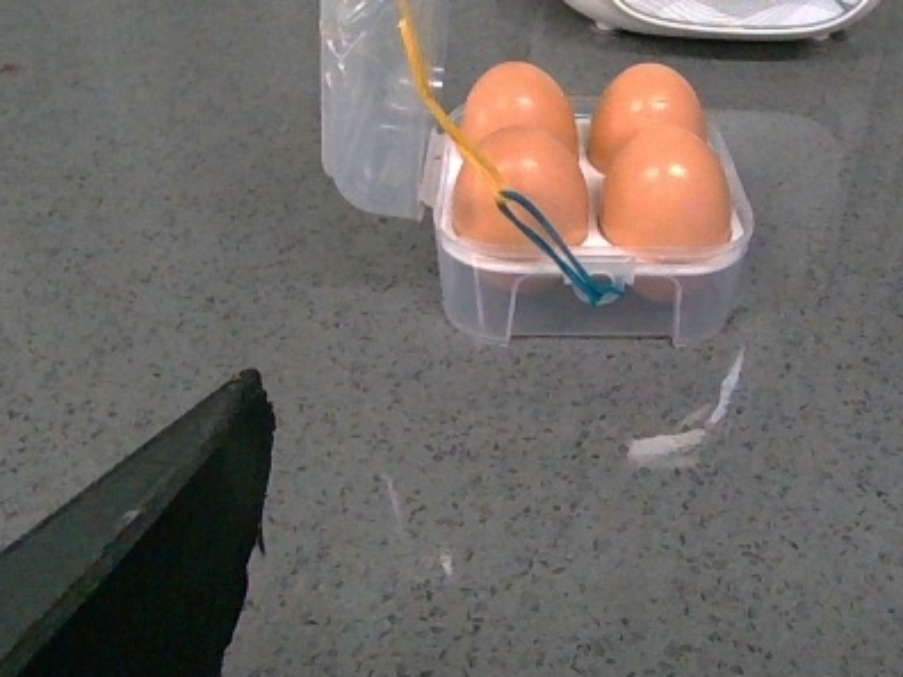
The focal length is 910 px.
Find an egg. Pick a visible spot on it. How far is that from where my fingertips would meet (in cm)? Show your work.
Where the fingertips would meet: at (639, 406), depth ≈ 10.2 cm
Egg: at (644, 96), depth ≈ 31.5 cm
Forward = object depth - fingertip depth = 31.5 - 10.2 = 21.3 cm
Right of the fingertips ≈ 2.0 cm
Down from the fingertips ≈ -6.2 cm
Straight-line distance = √(forward² + right² + down²) = √(21.3² + 2.0² + (-6.2)²) = 22.3 cm
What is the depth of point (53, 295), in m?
0.30
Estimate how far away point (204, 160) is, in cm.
38.0
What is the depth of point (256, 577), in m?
0.22
